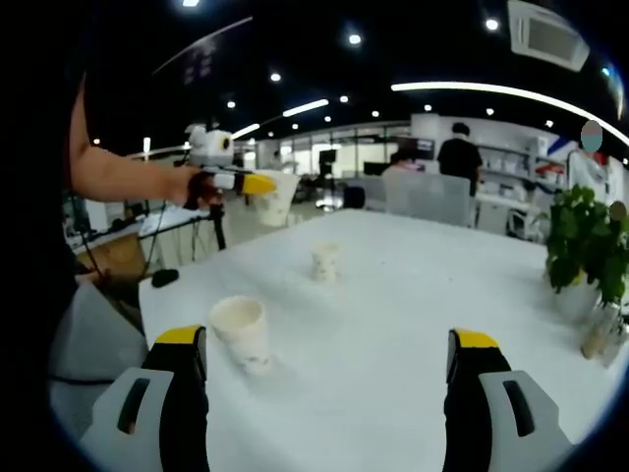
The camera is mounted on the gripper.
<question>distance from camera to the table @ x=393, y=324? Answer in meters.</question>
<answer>0.337 m</answer>
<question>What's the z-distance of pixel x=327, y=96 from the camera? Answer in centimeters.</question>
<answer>382.5 cm</answer>
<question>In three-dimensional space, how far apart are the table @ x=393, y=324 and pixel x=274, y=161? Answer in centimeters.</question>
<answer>568.2 cm</answer>
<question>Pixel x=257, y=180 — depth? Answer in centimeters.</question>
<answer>28.4 cm</answer>
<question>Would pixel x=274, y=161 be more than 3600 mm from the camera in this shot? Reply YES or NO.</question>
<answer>YES</answer>
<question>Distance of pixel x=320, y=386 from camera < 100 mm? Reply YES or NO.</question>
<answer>NO</answer>
